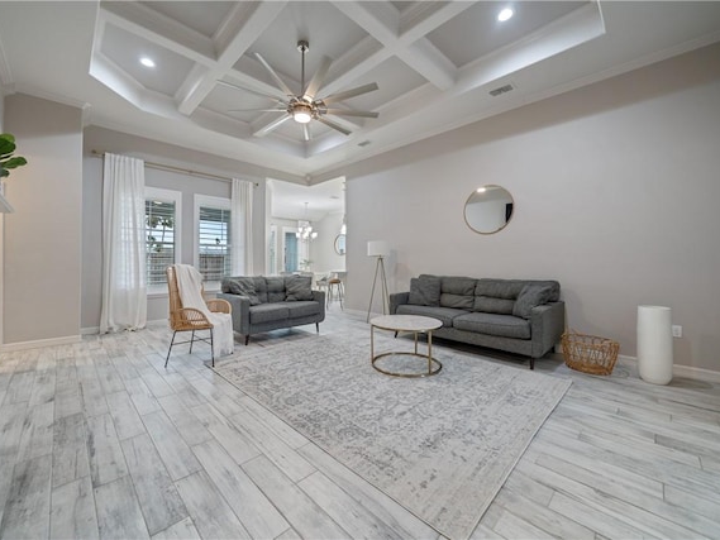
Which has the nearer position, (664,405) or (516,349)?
(664,405)

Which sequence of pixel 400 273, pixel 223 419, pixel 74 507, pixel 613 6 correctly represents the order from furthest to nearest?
pixel 400 273 → pixel 613 6 → pixel 223 419 → pixel 74 507

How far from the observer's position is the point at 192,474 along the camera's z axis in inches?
61.9

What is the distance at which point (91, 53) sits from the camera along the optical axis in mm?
2967

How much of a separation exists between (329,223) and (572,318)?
8.65m

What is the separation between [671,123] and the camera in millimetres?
3133

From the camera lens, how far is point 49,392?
2.46 metres

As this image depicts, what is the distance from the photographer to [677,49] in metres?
3.06

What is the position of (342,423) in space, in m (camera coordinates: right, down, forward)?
(-0.13, 1.06, 2.12)

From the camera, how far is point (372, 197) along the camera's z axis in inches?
232

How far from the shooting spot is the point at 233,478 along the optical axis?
61.3 inches

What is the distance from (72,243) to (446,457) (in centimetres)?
487

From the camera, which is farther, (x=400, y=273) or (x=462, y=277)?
(x=400, y=273)

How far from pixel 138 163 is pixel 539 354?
6.07m

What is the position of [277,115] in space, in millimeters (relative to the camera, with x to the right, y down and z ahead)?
(-1288, -2388, 4704)

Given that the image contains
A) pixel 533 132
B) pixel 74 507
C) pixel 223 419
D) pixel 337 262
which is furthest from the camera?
pixel 337 262

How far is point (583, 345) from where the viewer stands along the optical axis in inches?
125

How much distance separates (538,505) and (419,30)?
3.62 metres

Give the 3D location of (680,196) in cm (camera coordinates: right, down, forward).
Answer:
(309, -71, 309)

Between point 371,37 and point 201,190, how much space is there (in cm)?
391

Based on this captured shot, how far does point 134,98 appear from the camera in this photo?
3.98 meters

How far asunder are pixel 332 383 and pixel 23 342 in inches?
151

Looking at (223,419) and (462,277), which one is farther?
(462,277)
